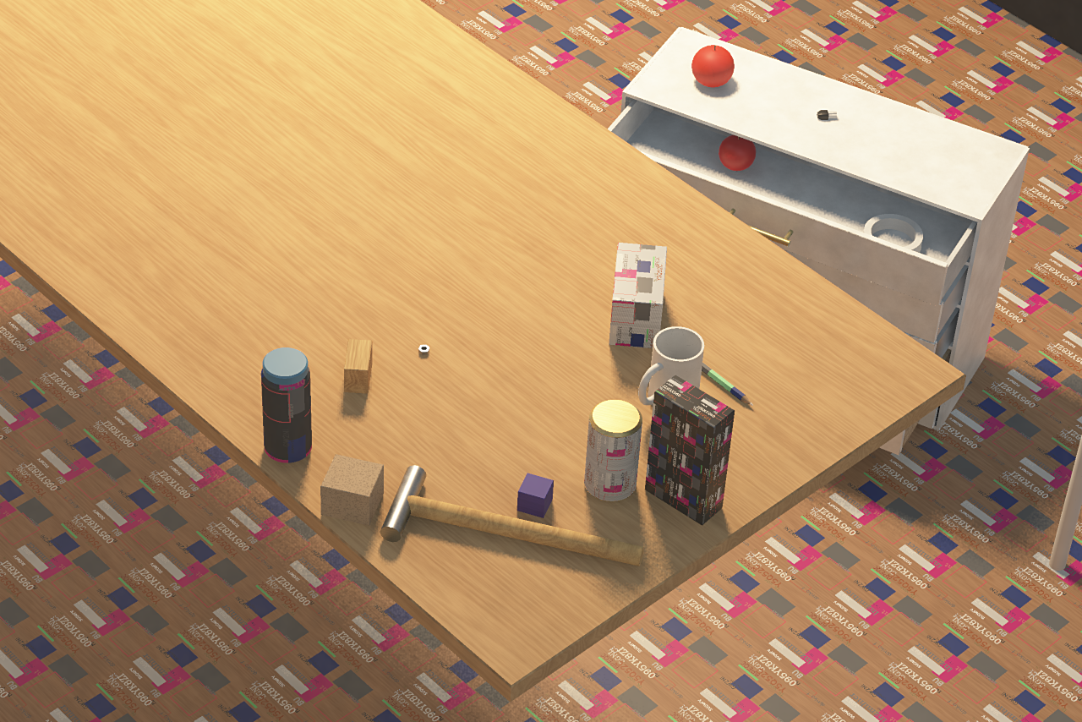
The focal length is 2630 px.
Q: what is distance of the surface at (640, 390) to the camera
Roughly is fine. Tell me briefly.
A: About 3.4 m.
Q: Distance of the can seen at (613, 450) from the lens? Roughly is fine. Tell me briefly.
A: I'd say 3.2 m.
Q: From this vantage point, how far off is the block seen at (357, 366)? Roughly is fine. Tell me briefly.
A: That's 3.4 m.
